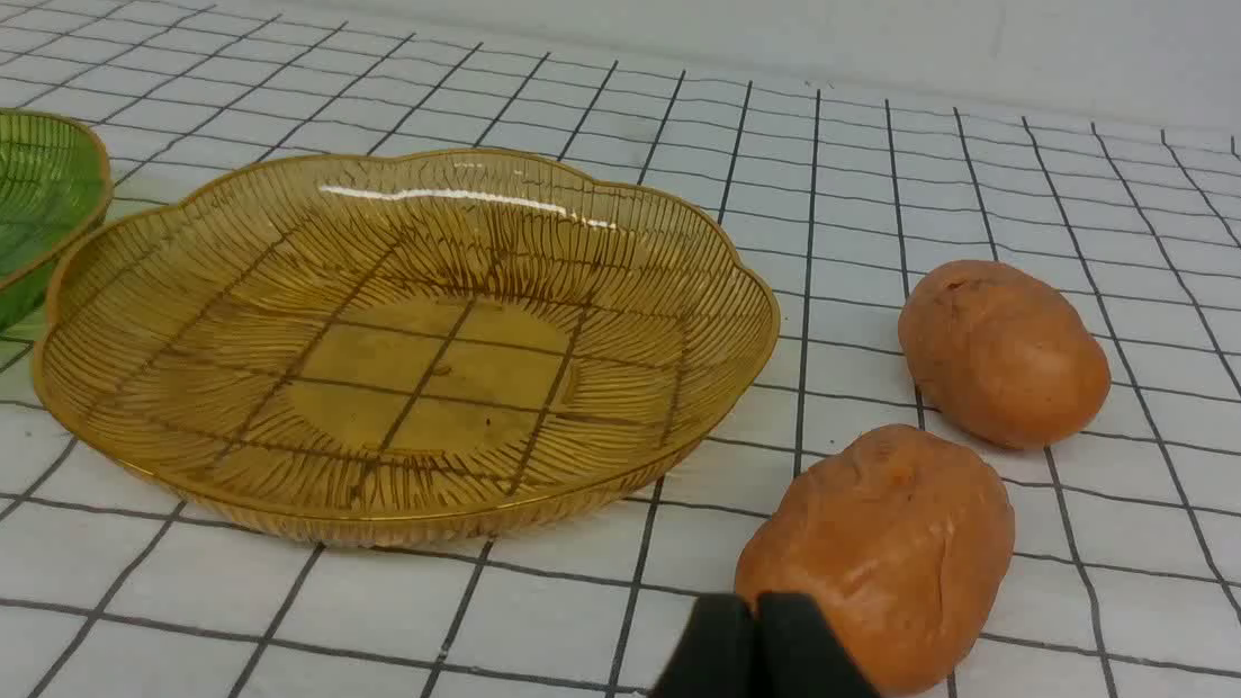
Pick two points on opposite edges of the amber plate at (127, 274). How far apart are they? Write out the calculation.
True size ≈ 24.0 cm
Opposite edges: (32, 362), (779, 334)
Size in pixels = √((779 - 32)² + (362 - 334)²) = 748 px
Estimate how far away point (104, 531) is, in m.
0.312
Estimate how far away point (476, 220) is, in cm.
46.6
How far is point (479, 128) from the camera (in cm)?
60.0
